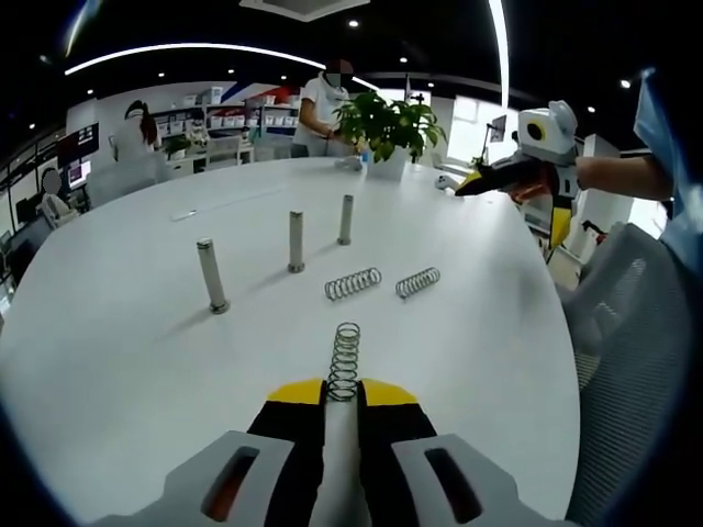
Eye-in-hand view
### Could you estimate how far the spot at <395, 127> is from the camera? Answer in millimeters.
641 millimeters.

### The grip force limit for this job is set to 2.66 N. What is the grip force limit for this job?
2.66 N

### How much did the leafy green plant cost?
I can't tell the plant's price from a photo.

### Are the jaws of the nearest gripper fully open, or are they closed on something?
They are closed on something, with a small gap left between them.

### Tell me the distance from the camera to the spring at <347, 357>. Answer in millimeters.
140 millimeters.

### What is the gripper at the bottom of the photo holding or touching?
It is holding a metal coil spring between its yellow-tipped fingers.

